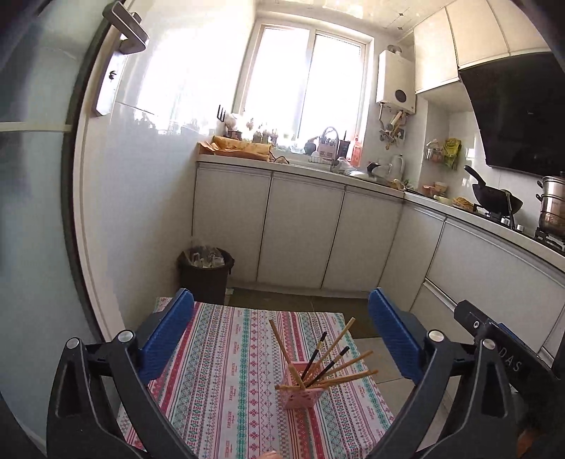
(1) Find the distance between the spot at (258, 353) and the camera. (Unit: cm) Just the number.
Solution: 50.0
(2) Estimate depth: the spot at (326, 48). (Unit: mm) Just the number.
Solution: 1440
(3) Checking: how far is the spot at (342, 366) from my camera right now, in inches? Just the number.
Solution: 13.1
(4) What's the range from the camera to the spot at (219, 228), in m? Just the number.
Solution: 1.153
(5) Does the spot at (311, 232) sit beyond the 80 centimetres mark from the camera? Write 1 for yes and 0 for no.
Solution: 1
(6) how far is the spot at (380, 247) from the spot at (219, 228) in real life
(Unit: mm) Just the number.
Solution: 964
